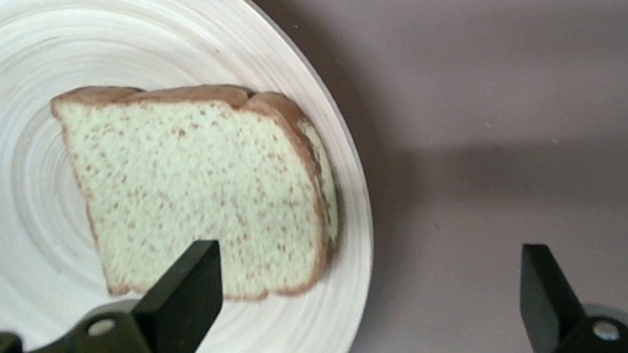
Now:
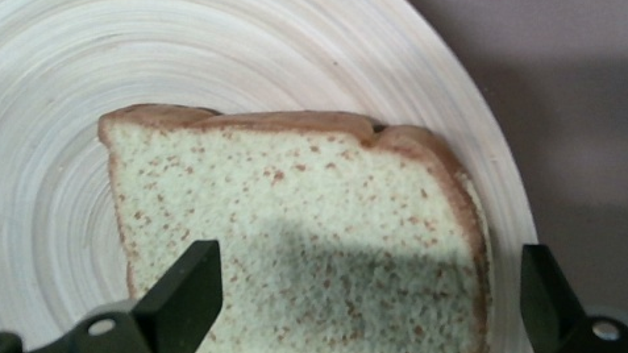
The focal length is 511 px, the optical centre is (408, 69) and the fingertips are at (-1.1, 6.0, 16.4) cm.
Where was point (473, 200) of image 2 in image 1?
[310, 140]
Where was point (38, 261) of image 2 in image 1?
[20, 208]
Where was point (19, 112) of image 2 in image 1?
out of view
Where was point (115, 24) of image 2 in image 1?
[54, 29]
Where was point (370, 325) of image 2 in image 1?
[253, 229]
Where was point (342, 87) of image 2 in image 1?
[225, 67]
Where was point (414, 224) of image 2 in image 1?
[271, 158]
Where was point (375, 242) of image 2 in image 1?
[249, 172]
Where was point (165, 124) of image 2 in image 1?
[99, 101]
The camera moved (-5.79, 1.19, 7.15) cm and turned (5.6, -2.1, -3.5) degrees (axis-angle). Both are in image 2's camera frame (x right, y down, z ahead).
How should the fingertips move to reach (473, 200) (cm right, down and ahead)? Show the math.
Match in image 1: (310, 140)
Lens distortion: small
Corrected for the turn = (310, 140) rotated by (-5.6, 2.1, 3.5) degrees = (322, 185)
Disparity in x = 322 - 473 = -151 px
Pixels from centre = 322 - 408 = -86 px
Depth = (focal length · move right - pixels from centre · move ahead) / disparity = (511 · (-5.79) - (-86) · 7.15) / (-151) = (-2958.69 - (-614.9)) / (-151) = -2343.79 / (-151) = 15.5 cm
Right of the camera = (x - centre x) · depth / focal length = (473 - 408) · 15.5 / 511 = 2.0 cm
Down from the camera = (y - centre y) · depth / focal length = (200 - 69) · 15.5 / 511 = 4.0 cm
From the fingertips = (right, down, depth) - fingertips = (2.0, 4.0, 15.5) - (-1.1, 6.0, 16.4) = (3.1, -2.0, -0.9) cm
Between the fingers? no
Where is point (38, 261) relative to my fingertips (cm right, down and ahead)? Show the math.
Match in image 1: (20, 208)
Lens distortion: small
Corrected for the turn = (20, 208) rotated by (-5.6, 2.1, 3.5) degrees = (29, 235)
Disparity in y = 235 - 261 = -26 px
Pixels from centre = 235 - 69 = 166 px
Depth = (focal length · move down - pixels from centre · move ahead) / disparity = (511 · 1.19 - 166 · 7.15) / (-26) = (608.09 - 1186.9) / (-26) = -578.81 / (-26) = 22.3 cm
Right of the camera ≈ -16.3 cm
Down from the camera ≈ 8.5 cm
From the fingertips = (right, down, depth) - fingertips = (-16.3, 8.5, 22.3) - (-1.1, 6.0, 16.4) = (-15.2, 2.5, 5.9) cm
Between the fingers? no
